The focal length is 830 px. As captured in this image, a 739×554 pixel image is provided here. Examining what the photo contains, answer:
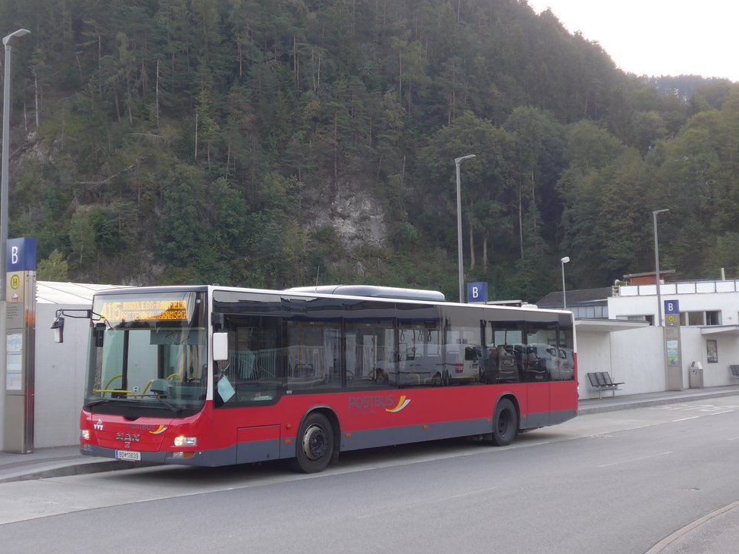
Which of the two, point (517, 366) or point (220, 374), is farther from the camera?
point (517, 366)

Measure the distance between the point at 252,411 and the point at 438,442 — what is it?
7899 mm

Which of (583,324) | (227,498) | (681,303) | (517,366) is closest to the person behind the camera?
(227,498)

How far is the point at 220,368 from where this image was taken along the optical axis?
1205 cm

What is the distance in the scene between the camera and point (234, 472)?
558 inches

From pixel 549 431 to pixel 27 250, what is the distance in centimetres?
1354

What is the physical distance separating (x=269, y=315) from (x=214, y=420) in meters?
1.92

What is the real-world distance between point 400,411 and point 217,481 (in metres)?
3.73

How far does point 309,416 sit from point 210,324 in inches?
99.5

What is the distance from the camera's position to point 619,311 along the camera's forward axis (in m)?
71.4

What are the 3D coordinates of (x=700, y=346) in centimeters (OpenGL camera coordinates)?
(1554, -327, -3967)

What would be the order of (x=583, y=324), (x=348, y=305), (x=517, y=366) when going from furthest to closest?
1. (x=583, y=324)
2. (x=517, y=366)
3. (x=348, y=305)

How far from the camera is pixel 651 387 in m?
35.7

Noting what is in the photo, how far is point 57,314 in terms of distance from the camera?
13.0 meters

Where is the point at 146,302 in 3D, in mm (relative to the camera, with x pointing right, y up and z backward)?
(-3336, -386, -12424)

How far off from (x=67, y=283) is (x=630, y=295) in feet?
197

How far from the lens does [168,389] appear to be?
1205cm

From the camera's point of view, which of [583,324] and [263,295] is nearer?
[263,295]

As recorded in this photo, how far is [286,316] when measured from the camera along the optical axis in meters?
13.3

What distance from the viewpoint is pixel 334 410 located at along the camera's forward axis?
13.9 meters

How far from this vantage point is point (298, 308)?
13.5 m

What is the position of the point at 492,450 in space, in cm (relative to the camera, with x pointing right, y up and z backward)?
(254, -359, -1743)

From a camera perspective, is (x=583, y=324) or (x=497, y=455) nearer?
(x=497, y=455)
